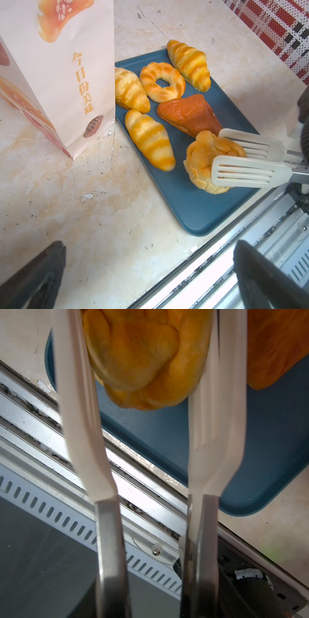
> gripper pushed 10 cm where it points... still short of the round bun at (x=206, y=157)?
Yes.
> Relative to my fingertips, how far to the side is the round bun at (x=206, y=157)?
Right 8 cm.
